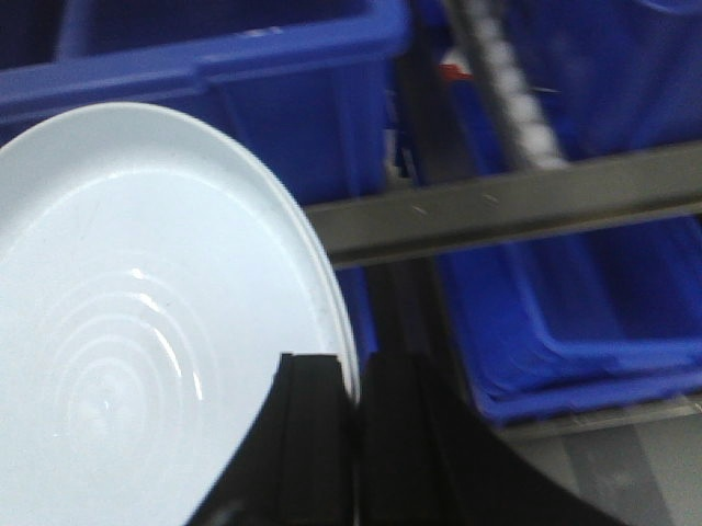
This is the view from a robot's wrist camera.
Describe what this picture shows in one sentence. A black gripper holds a round white plate by its edge in front of blurry blue plastic bins on metal shelving.
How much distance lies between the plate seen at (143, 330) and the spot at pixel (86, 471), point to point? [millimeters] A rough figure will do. A straight line from the plate seen at (143, 330) to the spot at pixel (86, 471) would be 39 millimetres long.
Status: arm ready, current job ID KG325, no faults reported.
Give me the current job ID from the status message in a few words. Job ID KG325.
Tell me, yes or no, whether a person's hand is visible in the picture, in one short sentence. No, there is no person's hand visible.
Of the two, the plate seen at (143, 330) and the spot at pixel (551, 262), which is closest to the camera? Checking the plate seen at (143, 330) against the spot at pixel (551, 262), the one with less depth is the plate seen at (143, 330).
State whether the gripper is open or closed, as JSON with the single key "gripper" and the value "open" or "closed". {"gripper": "closed"}
